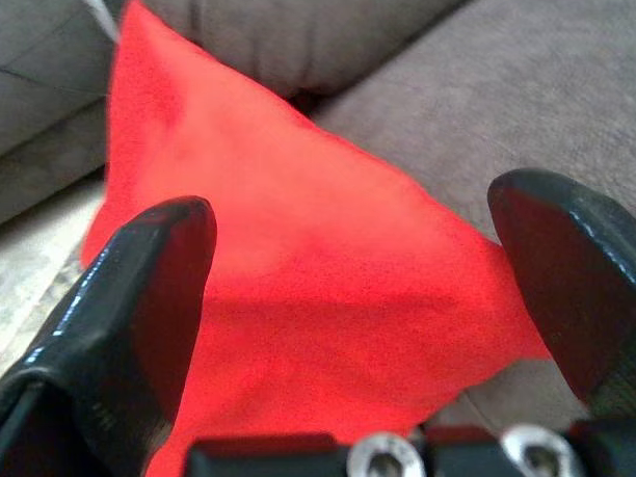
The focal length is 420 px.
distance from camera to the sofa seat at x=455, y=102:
20 cm
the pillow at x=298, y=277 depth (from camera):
12 cm
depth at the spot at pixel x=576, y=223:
7 cm
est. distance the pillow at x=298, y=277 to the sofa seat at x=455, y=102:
13 cm
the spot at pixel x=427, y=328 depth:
11 cm
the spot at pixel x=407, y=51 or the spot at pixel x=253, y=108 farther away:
the spot at pixel x=407, y=51
